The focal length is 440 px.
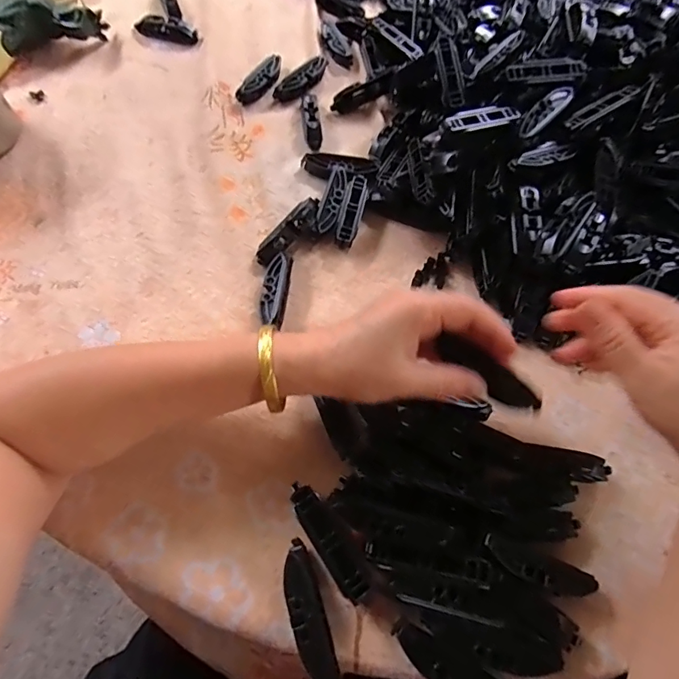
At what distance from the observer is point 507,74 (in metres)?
0.38

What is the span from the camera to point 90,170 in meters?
0.43

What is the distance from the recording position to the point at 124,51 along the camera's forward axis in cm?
52.0

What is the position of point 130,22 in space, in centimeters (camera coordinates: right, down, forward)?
(-25.9, -39.3, 54.9)

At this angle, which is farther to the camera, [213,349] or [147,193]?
[147,193]

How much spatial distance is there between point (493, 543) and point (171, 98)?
0.52 metres

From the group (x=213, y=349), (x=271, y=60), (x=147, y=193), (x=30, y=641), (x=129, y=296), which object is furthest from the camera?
(x=30, y=641)

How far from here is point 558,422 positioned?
13.18 inches

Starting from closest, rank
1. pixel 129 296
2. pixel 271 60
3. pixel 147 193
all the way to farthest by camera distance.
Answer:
pixel 129 296
pixel 147 193
pixel 271 60

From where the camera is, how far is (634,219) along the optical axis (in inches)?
14.71

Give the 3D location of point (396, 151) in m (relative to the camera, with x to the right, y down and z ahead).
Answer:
(0.056, -0.183, 0.431)

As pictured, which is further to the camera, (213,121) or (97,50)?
(97,50)

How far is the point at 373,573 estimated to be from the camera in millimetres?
279

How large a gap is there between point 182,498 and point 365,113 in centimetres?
41.8

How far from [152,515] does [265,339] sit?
14.3 cm

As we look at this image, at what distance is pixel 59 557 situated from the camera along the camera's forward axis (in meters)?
0.93

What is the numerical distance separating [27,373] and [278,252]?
201mm

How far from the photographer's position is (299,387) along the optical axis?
267 millimetres

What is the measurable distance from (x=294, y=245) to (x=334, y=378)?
18.4cm

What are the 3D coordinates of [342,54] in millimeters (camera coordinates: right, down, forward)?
(3, -329, 511)

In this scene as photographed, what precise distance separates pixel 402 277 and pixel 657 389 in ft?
0.68

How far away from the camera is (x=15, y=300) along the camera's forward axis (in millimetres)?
367
